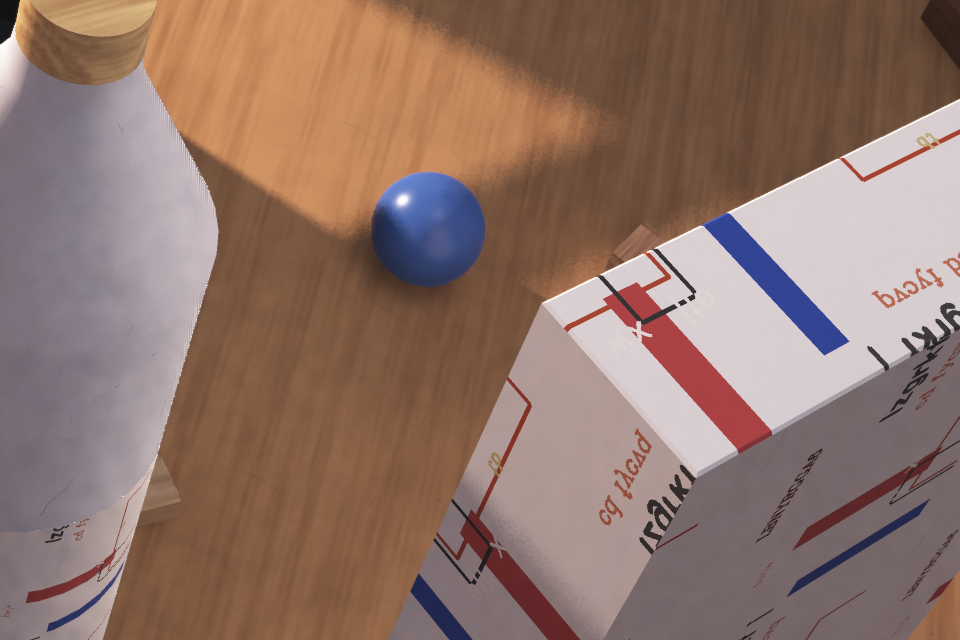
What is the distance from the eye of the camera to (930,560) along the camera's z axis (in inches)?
30.83

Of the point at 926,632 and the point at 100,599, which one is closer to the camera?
the point at 100,599

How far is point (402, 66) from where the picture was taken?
1.040 m

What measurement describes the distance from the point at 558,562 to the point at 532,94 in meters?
0.468

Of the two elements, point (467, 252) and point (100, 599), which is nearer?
point (100, 599)

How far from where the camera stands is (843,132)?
1.086 metres

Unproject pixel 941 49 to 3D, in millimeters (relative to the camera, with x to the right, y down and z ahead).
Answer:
(204, -119, 1137)

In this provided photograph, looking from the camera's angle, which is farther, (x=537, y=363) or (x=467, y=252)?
(x=467, y=252)

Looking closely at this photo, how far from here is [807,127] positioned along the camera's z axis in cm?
108.2

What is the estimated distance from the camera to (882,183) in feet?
2.054

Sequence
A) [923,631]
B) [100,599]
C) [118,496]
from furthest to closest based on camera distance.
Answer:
[923,631]
[100,599]
[118,496]

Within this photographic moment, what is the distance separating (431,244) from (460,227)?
13 mm

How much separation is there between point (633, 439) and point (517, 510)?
5.5cm

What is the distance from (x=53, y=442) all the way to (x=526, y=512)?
123 millimetres

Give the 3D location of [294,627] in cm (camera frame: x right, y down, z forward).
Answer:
(-6.2, 10.3, 86.2)

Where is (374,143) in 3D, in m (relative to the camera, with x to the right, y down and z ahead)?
(-0.041, -0.069, 1.010)

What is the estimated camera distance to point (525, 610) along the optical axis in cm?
62.5

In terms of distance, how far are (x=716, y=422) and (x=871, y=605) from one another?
0.231 m

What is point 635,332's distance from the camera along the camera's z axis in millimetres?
574

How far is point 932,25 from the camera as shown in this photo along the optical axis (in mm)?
1140

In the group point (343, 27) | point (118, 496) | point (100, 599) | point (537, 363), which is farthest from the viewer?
point (343, 27)

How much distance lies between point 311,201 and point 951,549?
12.03 inches

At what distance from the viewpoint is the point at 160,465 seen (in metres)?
0.874
